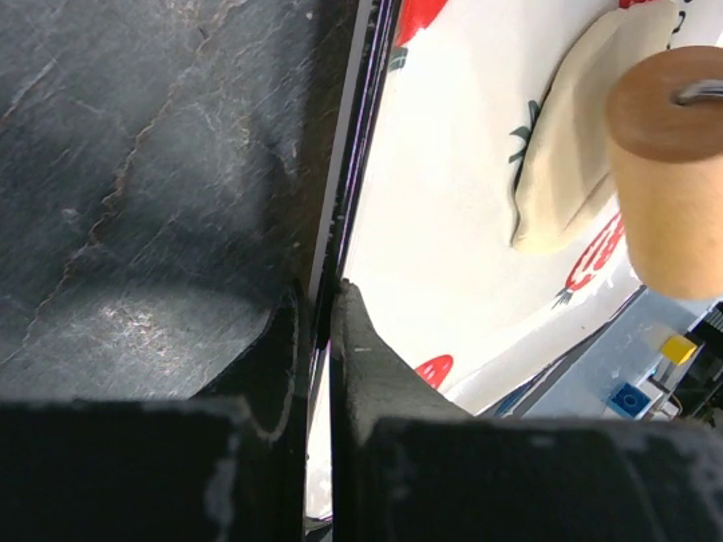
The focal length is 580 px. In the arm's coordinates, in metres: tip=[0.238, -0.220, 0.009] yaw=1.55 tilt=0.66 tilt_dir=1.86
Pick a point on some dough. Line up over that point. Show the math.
Dough: at (567, 188)
Spot straight below the gripper: (310, 283)
Offset right in the image ≈ 0.110 m
Offset up in the image ≈ -0.015 m (as if seen from straight overhead; perspective puts the point's pixel above the landing spot)
Image right, in the arm's axes = (cos(yaw), sin(yaw)) = (cos(1.55), sin(1.55)) = (0.021, 1.000)
Image up, in the arm's axes = (-sin(yaw), cos(yaw)) = (-1.000, 0.021)
Move = offset right * image right + offset up * image up = 0.110 * (0.021, 1.000) + (-0.015) * (-1.000, 0.021) = (0.017, 0.110) m
Goal = tip + move = (0.238, -0.220) + (0.017, 0.110) = (0.255, -0.110) m
Distance to move = sqrt(0.017^2 + 0.110^2) = 0.111 m
Lined up to begin with (within 0.02 m)? 0.111 >= 0.02, so no
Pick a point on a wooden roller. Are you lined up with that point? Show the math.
Wooden roller: at (688, 150)
Spot straight below the gripper: (310, 283)
Offset right in the image ≈ 0.089 m
Offset up in the image ≈ 0.029 m
Image right, in the arm's axes = (cos(yaw), sin(yaw)) = (cos(1.55), sin(1.55)) = (0.021, 1.000)
Image up, in the arm's axes = (-sin(yaw), cos(yaw)) = (-1.000, 0.021)
Move = offset right * image right + offset up * image up = 0.089 * (0.021, 1.000) + 0.029 * (-1.000, 0.021) = (-0.027, 0.090) m
Goal = tip + move = (0.238, -0.220) + (-0.027, 0.090) = (0.211, -0.130) m
Distance to move = sqrt((-0.027)^2 + 0.090^2) = 0.094 m
Lined up (within 0.02 m)? 0.094 >= 0.02, so no
